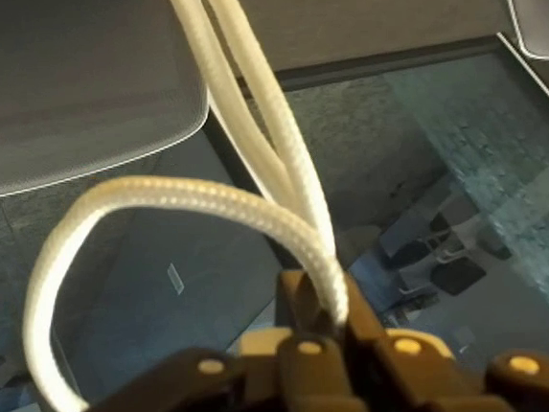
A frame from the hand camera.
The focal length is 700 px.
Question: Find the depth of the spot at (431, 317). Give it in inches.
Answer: Roughly 169.3 inches.

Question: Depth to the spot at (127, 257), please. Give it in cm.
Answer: About 374.7 centimeters.

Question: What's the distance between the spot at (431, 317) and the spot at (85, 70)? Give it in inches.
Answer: Close to 149.6 inches.

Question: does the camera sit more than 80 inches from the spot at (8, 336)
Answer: Yes.

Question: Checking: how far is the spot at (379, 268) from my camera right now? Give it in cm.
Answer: About 452.3 centimeters.

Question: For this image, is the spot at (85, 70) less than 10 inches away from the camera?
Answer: No.

